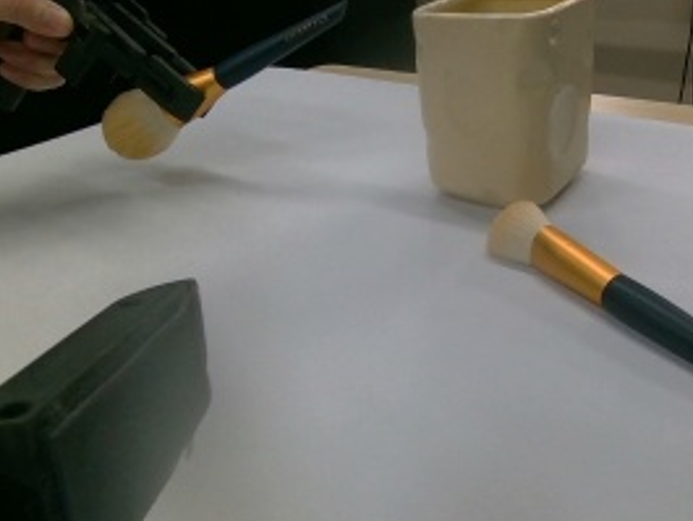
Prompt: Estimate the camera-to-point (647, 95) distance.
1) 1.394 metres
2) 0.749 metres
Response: 1

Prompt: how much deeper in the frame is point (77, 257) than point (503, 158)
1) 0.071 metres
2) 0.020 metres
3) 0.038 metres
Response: 1

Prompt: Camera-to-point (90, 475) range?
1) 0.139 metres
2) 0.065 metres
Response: 2

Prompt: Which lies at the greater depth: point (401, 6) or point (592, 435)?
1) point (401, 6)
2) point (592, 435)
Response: 1

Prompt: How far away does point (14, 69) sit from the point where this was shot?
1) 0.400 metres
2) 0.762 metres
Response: 1

